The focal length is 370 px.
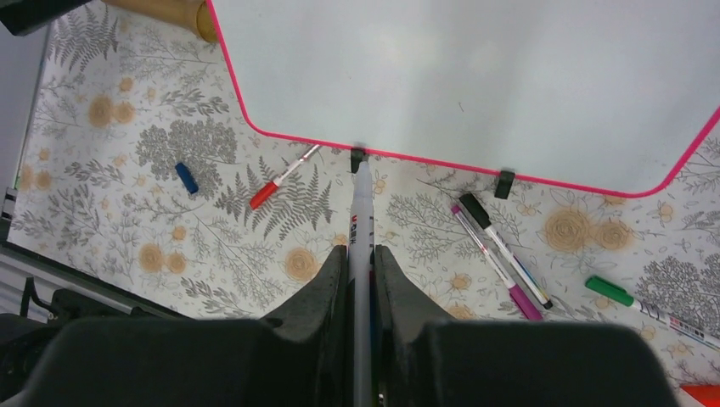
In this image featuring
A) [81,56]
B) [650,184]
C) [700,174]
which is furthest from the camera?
[81,56]

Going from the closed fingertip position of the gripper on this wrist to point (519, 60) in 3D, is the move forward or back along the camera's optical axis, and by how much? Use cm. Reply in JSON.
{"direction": "forward", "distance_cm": 12.9}

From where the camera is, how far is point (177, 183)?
47.7 cm

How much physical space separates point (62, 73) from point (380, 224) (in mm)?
517

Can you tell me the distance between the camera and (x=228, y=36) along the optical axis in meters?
0.34

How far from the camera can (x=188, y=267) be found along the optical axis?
0.47 meters

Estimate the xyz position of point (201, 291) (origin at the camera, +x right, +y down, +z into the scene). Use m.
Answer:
(-0.207, 0.107, 0.468)

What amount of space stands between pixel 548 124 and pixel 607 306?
7.63 inches

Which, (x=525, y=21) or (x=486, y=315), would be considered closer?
(x=525, y=21)

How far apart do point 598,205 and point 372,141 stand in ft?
0.77

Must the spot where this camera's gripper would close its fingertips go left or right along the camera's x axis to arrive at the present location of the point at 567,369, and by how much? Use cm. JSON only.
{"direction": "right", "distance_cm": 1.7}

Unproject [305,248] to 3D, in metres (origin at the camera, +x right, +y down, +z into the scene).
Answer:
(-0.069, 0.049, 0.434)

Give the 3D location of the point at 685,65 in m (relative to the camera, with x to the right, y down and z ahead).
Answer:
(0.219, -0.097, 0.247)

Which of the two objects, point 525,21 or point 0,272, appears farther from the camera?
point 0,272

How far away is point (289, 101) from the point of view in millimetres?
378

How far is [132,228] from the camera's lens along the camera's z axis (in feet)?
1.62

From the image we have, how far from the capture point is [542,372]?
2.9cm

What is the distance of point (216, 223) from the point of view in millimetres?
463

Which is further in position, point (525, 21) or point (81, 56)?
point (81, 56)

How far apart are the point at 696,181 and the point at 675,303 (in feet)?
0.39

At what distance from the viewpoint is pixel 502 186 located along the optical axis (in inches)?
14.04

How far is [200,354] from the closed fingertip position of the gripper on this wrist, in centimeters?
12.0

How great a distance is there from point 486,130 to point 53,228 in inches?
23.81

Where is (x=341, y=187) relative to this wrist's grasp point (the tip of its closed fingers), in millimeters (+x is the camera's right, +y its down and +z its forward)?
(-24, -41, 274)

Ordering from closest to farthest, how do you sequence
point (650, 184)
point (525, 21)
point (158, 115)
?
point (525, 21), point (650, 184), point (158, 115)

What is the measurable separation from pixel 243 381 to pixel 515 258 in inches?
14.94

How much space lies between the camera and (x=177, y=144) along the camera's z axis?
47.8cm
